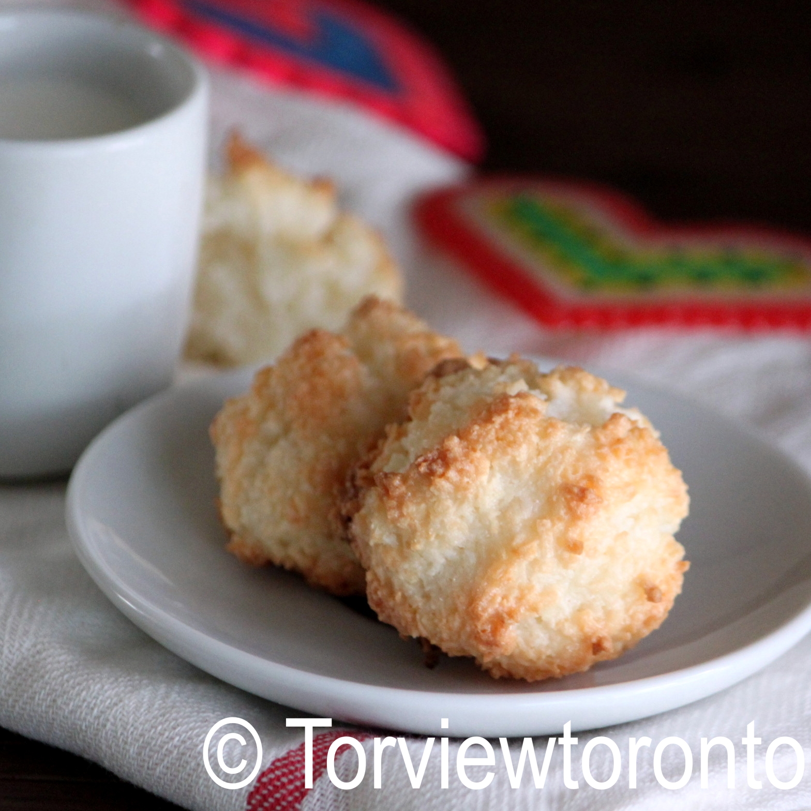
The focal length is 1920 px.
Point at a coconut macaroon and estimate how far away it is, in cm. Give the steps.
Position in the image: (520, 520)
Endpoints: (355, 469), (685, 568)
Apparent size = √((685 - 355)² + (568 - 469)²) = 345 px
Real size ≈ 5.0 cm
Distance from the camera = focal length × real size / apparent size = 1920 × 5.0 / 345 = 27.8 cm
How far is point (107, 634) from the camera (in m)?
0.30
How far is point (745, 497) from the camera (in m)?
0.33
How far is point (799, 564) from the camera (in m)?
0.31
